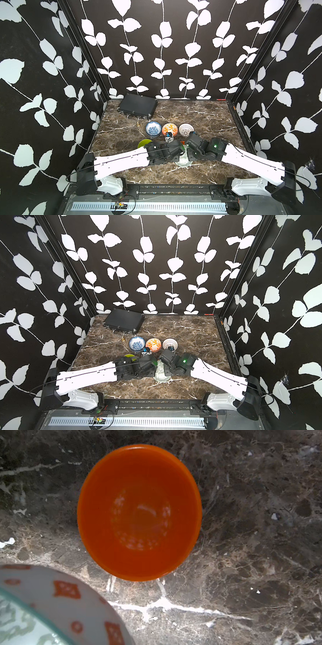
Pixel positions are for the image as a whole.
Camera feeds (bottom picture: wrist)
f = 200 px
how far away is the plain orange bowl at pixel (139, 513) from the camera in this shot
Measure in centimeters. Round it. I'd say 21cm.
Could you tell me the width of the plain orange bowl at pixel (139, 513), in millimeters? That'd be about 111mm.
